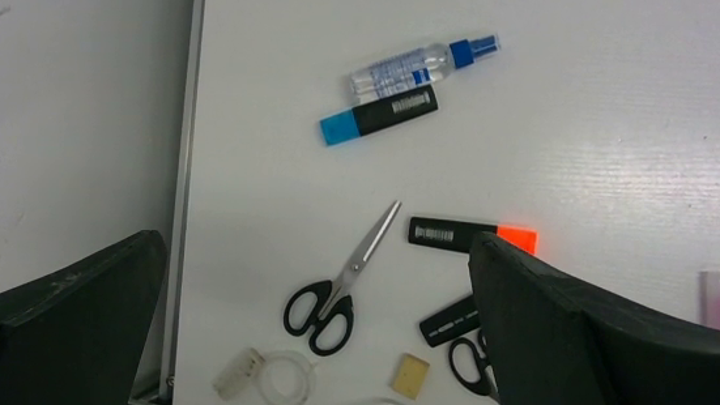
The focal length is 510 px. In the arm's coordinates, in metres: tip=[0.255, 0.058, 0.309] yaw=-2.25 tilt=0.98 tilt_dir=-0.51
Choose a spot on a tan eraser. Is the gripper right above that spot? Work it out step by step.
Tan eraser: pixel (413, 370)
Spot straight below the gripper: (415, 226)
Offset right in the picture ≈ -0.003 m
Offset up in the picture ≈ -0.123 m
Picture right, in the arm's axes = (cos(yaw), sin(yaw)) = (cos(-2.25), sin(-2.25)) = (-0.628, -0.778)
Picture up, in the arm's axes = (-sin(yaw), cos(yaw)) = (0.778, -0.628)
Move = offset right · picture right + offset up · picture up = -0.003 · (-0.628, -0.778) + (-0.123) · (0.778, -0.628) = (-0.094, 0.080) m
New position = tip + move = (0.255, 0.058) + (-0.094, 0.080) = (0.161, 0.138) m
Distance to move = √((-0.094)² + 0.080²) = 0.123 m
Lined up (within 0.02 m)? 0.123 ≥ 0.02, so no
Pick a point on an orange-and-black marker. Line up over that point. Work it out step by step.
Orange-and-black marker: pixel (433, 233)
Spot straight below the gripper: (415, 226)
Offset right in the picture ≈ 0.016 m
Offset up in the picture ≈ -0.005 m
Picture right, in the arm's axes = (cos(yaw), sin(yaw)) = (cos(-2.25), sin(-2.25)) = (-0.628, -0.778)
Picture up, in the arm's axes = (-sin(yaw), cos(yaw)) = (0.778, -0.628)
Move = offset right · picture right + offset up · picture up = 0.016 · (-0.628, -0.778) + (-0.005) · (0.778, -0.628) = (-0.014, -0.009) m
New position = tip + move = (0.255, 0.058) + (-0.014, -0.009) = (0.241, 0.049) m
Distance to move = √((-0.014)² + (-0.009)²) = 0.017 m
Lined up before moving (within 0.02 m)? 0.017 < 0.02, so yes
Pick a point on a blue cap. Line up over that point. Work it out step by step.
Blue cap: pixel (340, 128)
Spot straight below the gripper: (415, 226)
Offset right in the picture ≈ -0.065 m
Offset up in the picture ≈ 0.088 m
Picture right, in the arm's axes = (cos(yaw), sin(yaw)) = (cos(-2.25), sin(-2.25)) = (-0.628, -0.778)
Picture up, in the arm's axes = (-sin(yaw), cos(yaw)) = (0.778, -0.628)
Move = offset right · picture right + offset up · picture up = -0.065 · (-0.628, -0.778) + 0.088 · (0.778, -0.628) = (0.109, -0.005) m
New position = tip + move = (0.255, 0.058) + (0.109, -0.005) = (0.364, 0.053) m
Distance to move = √(0.109² + (-0.005)²) = 0.109 m
Lined up before moving (within 0.02 m)? 0.109 ≥ 0.02, so no
